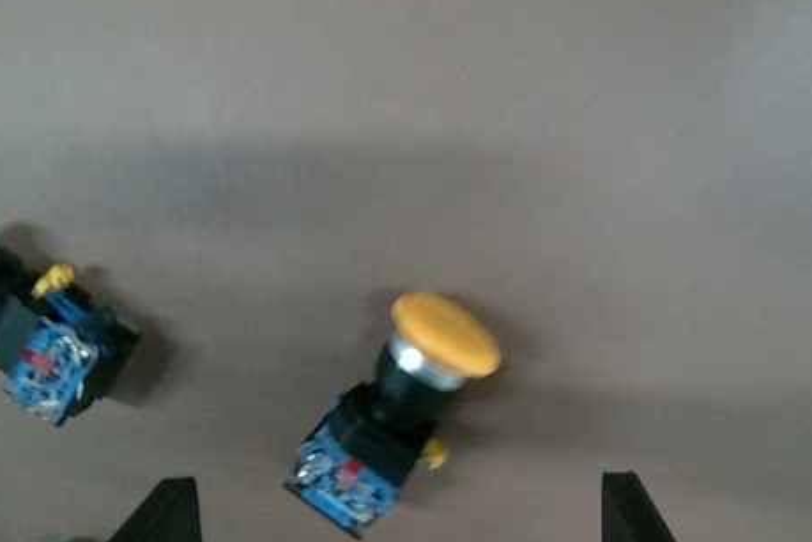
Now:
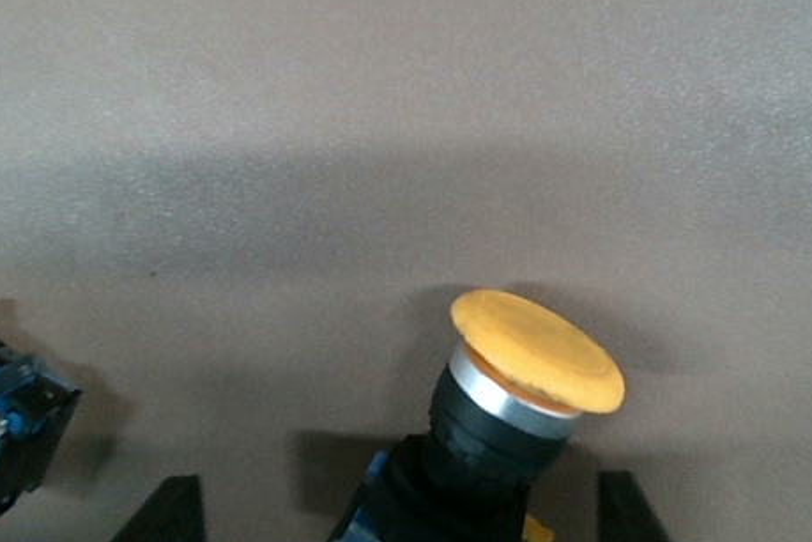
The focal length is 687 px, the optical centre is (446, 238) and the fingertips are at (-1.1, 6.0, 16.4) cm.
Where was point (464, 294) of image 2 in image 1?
[403, 296]
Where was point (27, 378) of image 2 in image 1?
[108, 321]
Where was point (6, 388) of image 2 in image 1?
[95, 326]
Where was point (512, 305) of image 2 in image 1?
[434, 308]
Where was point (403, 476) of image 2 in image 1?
[354, 406]
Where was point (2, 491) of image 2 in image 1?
[86, 395]
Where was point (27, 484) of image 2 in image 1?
[97, 393]
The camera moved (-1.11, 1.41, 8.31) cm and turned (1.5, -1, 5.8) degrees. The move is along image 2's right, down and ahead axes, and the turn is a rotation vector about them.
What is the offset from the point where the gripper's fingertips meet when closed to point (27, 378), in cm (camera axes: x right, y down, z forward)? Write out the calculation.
Same point in image 1: (108, 321)
Lens distortion: small
Corrected for the turn = (108, 321) rotated by (-1.5, 1, -5.8) degrees = (132, 372)
Disparity in x = 132 - 27 = 105 px
Pixels from centre = 132 - 446 = -314 px
Depth = (focal length * move right - pixels from centre * move ahead) / disparity = (687 * (-1.11) - (-314) * 8.31) / 105 = (-762.57 - (-2609.34)) / 105 = 1846.77 / 105 = 17.6 cm
Right of the camera: about -10.9 cm
Down from the camera: about 3.6 cm
Offset = (right, down, depth) - fingertips = (-10.9, 3.6, 17.6) - (-1.1, 6.0, 16.4) = (-9.8, -2.4, 1.2) cm
Would the fingertips close on that exact spot? no
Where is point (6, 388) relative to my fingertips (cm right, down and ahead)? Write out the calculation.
Same point in image 1: (95, 326)
Lens distortion: small
Corrected for the turn = (95, 326) rotated by (-1.5, 1, -5.8) degrees = (120, 378)
Disparity in x = 120 - 6 = 114 px
Pixels from centre = 120 - 446 = -326 px
Depth = (focal length * move right - pixels from centre * move ahead) / disparity = (687 * (-1.11) - (-326) * 8.31) / 114 = (-762.57 - (-2709.06)) / 114 = 1946.49 / 114 = 17.1 cm
Right of the camera: about -11.1 cm
Down from the camera: about 3.8 cm
Offset = (right, down, depth) - fingertips = (-11.1, 3.8, 17.1) - (-1.1, 6.0, 16.4) = (-10.0, -2.2, 0.7) cm
Would the fingertips close on that exact spot? no
